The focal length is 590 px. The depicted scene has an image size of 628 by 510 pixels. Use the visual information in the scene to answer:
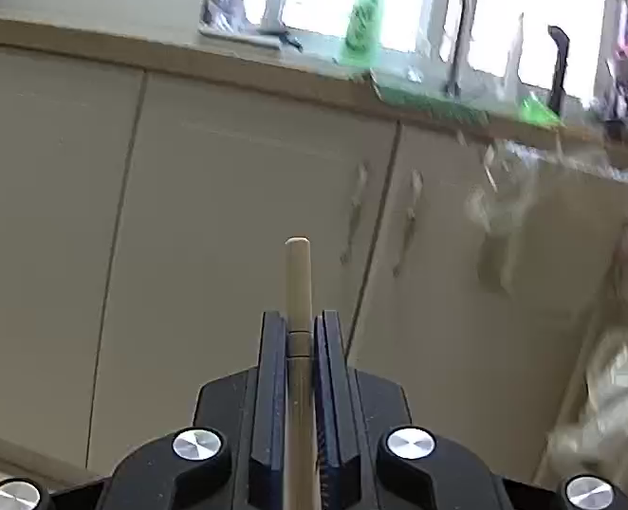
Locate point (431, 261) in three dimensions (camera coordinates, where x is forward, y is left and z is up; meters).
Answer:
(0.836, -0.169, -0.011)

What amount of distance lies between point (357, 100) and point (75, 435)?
2.351 ft

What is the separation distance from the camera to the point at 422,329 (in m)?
0.855

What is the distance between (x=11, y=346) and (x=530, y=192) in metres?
0.831

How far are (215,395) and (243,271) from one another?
0.757 metres

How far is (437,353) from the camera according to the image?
33.88 inches

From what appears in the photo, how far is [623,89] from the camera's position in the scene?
3.849ft

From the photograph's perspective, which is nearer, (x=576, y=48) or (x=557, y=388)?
(x=557, y=388)

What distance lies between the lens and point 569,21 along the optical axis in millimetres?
1437

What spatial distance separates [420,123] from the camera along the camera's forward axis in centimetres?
80.7

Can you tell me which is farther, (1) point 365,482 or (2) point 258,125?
(2) point 258,125

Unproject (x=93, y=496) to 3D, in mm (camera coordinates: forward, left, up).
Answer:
(73, 30, -35)

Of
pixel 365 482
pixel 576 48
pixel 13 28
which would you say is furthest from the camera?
pixel 576 48

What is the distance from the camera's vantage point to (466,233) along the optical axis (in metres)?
0.826

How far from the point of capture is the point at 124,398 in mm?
894

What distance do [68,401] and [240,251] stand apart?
0.399 meters

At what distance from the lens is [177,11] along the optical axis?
1314 millimetres

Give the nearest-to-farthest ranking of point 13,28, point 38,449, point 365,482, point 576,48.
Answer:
point 365,482 → point 13,28 → point 38,449 → point 576,48

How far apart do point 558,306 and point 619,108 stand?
83.0 centimetres

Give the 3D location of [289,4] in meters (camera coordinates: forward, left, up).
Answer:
(1.423, 0.060, 0.650)

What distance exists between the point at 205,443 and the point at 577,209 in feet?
2.346

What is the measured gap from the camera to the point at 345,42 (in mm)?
1352
